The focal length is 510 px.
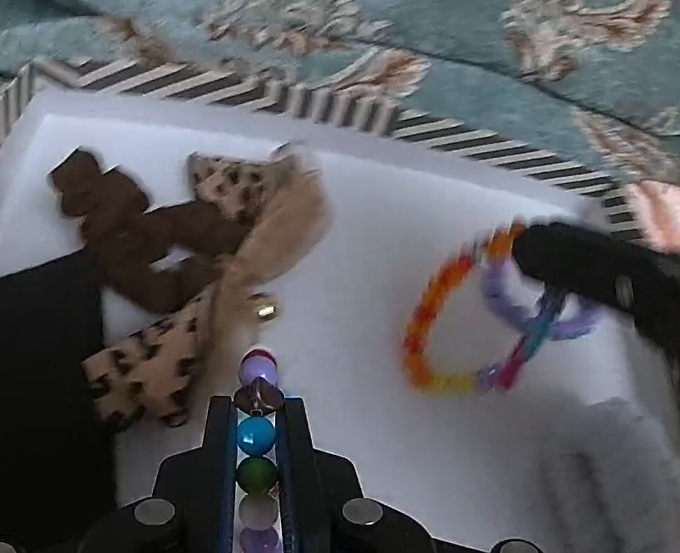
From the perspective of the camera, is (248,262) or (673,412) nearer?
(248,262)

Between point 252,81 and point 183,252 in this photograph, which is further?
point 252,81

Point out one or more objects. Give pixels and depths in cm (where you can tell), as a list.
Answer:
- grey scrunchie (617, 498): 16.3 cm
- multicoloured round-bead bracelet (257, 465)

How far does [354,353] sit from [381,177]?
10.2 centimetres

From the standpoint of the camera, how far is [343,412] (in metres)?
0.18

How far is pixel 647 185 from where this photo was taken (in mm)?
336

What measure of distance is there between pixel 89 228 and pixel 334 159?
131 mm

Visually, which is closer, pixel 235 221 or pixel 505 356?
pixel 235 221

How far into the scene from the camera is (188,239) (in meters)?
0.18

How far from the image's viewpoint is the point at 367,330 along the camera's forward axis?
205 millimetres

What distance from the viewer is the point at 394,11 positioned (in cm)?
28.0

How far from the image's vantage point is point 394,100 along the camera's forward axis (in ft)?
0.94

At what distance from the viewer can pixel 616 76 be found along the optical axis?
13.38 inches

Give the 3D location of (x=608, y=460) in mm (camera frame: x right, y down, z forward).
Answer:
(108, 69, 171)

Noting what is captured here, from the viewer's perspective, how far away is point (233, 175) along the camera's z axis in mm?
219

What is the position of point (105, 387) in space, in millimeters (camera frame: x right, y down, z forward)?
(-68, 32, 136)

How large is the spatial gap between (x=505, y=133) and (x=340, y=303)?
0.19 meters

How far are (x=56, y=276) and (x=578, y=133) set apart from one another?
0.34 meters
